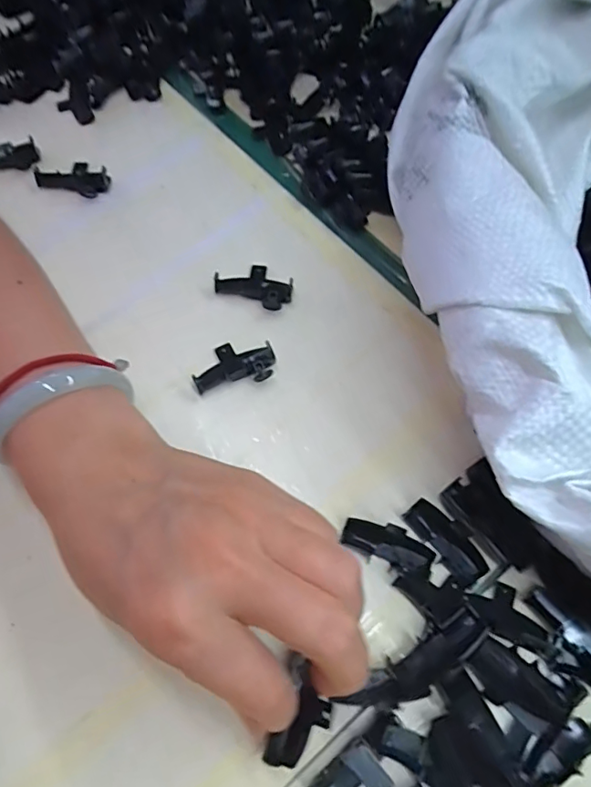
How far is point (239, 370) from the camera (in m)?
0.264
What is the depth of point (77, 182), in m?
0.306
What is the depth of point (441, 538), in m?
0.231
